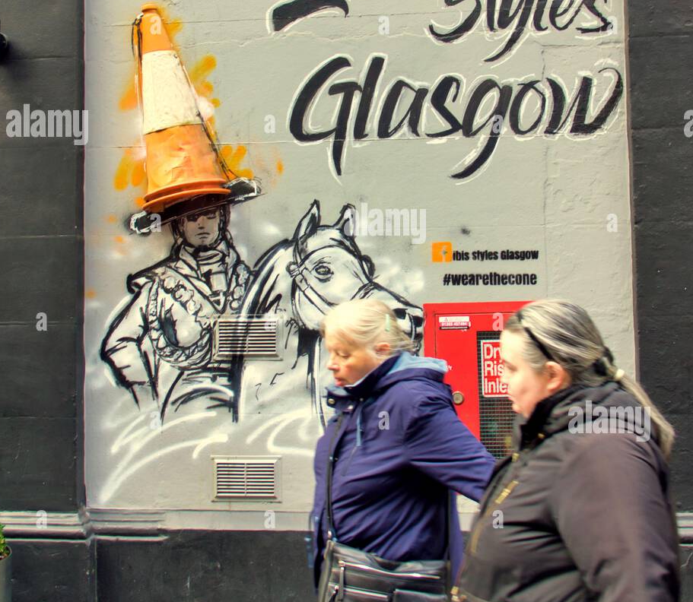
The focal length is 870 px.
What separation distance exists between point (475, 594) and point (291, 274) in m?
3.71

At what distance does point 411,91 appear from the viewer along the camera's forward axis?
5.78m

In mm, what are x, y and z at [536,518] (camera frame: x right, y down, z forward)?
(489, 559, 2241)

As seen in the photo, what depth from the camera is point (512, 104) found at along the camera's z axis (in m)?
5.70

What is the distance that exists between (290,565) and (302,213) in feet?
7.56

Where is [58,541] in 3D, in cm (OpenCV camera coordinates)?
(-184, 154, 576)

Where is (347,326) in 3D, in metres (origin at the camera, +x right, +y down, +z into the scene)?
(0.00, 0.09, 3.15)

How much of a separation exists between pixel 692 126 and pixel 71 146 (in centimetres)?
407

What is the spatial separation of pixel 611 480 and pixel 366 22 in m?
4.41

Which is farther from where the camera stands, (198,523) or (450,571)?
(198,523)

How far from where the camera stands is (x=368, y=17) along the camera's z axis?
5.82 metres

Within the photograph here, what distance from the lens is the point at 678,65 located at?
5381 millimetres

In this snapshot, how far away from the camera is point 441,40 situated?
5.77 meters

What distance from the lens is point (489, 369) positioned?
570cm

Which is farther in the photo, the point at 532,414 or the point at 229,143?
the point at 229,143

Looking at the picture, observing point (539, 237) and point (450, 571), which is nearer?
point (450, 571)

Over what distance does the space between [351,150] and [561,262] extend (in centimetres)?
159

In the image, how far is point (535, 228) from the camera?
18.6 feet

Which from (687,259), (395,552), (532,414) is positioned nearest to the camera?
(532,414)

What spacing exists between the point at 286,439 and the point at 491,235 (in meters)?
1.92

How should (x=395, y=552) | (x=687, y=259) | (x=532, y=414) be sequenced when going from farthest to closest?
(x=687, y=259)
(x=395, y=552)
(x=532, y=414)

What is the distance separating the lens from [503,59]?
225 inches

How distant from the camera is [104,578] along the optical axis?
5.83 metres
